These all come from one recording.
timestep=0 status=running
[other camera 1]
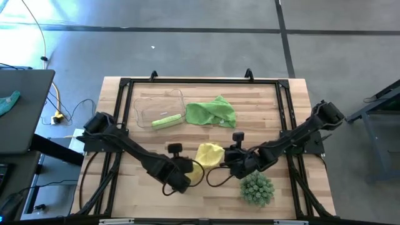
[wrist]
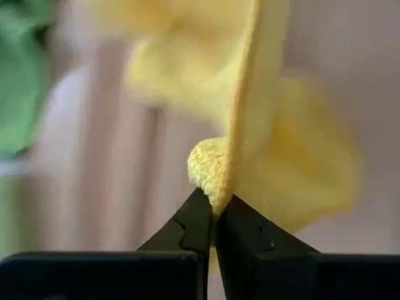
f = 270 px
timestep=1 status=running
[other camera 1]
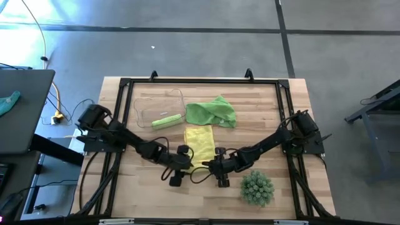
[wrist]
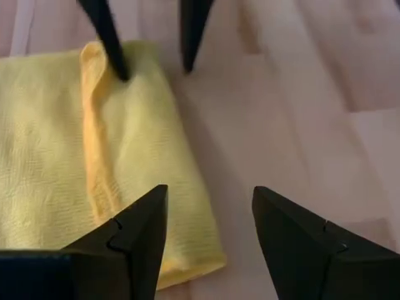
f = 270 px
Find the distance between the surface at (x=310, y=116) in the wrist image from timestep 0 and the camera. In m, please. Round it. 0.20 m
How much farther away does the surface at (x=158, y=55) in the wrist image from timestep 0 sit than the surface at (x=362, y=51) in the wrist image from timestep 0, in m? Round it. 0.04 m
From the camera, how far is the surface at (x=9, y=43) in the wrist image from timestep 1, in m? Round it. 0.18 m
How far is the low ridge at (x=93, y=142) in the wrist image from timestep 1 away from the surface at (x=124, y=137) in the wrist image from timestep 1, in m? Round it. 0.02 m
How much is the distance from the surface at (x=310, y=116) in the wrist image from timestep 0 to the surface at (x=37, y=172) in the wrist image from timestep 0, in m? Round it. 0.27 m
